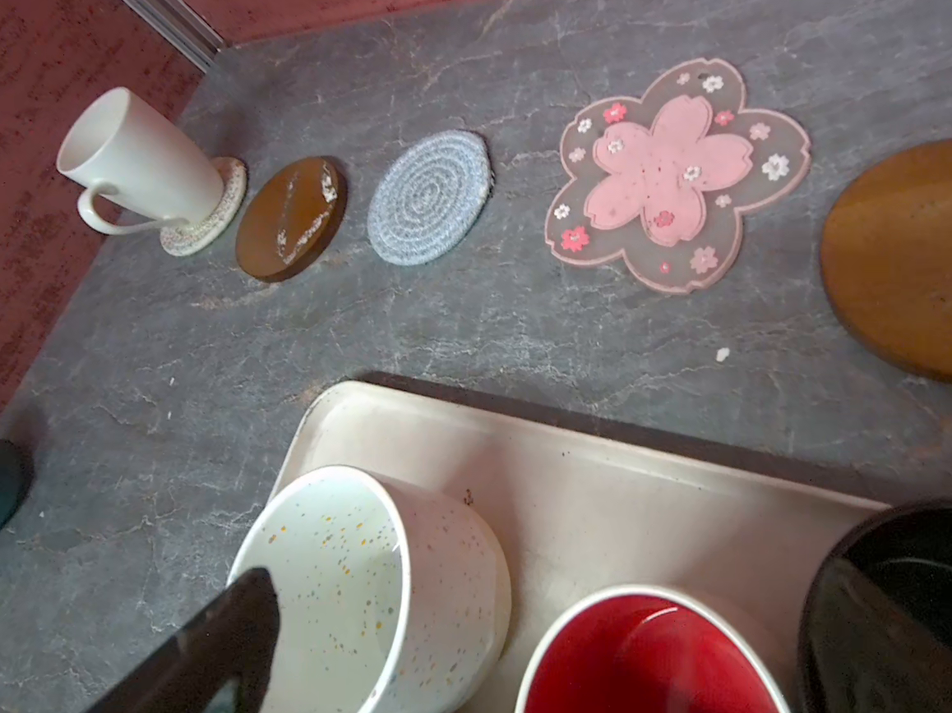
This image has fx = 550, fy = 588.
Query: If I slice the image with a vertical cut through the gripper, which piece, right or left, would contain the red-lined cup @ (x=649, y=706)?
Options: left | right
Result: right
Query: Seen from the camera, which direction should I sweep my arm to get from the speckled cup @ (x=380, y=556) over to the red-lined cup @ (x=649, y=706): right or left?
Options: left | right
Result: right
